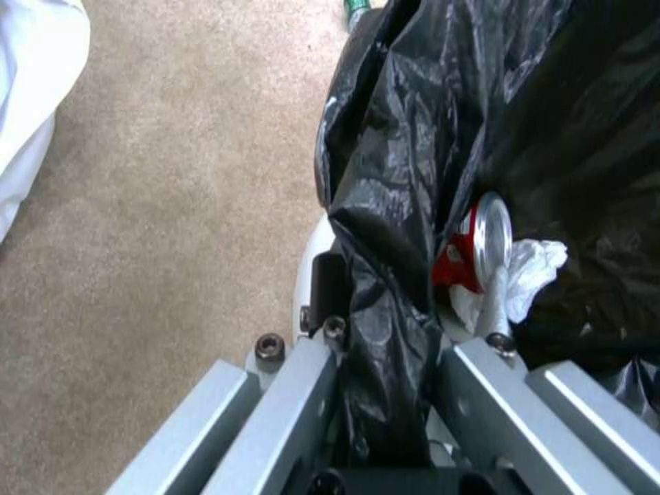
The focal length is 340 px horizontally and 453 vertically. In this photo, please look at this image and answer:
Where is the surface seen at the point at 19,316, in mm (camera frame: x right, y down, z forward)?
(-340, 58, 364)

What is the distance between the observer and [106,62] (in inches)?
20.53

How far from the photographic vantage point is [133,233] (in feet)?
1.442

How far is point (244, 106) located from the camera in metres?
0.585

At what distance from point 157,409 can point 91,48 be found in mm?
437

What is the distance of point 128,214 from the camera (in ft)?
1.464

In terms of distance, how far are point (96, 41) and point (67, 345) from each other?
373 mm

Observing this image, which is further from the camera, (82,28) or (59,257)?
(59,257)

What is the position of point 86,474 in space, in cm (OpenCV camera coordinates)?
(-24.7, 17.5, 33.8)

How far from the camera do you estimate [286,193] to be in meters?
0.547

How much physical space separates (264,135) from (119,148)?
0.217 meters

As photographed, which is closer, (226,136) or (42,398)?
(42,398)

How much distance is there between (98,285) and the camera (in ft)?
1.319

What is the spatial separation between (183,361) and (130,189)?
7.78 inches

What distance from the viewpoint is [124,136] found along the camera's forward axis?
48.5cm

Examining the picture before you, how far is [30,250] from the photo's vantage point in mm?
390

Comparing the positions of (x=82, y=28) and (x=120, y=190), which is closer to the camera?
(x=82, y=28)

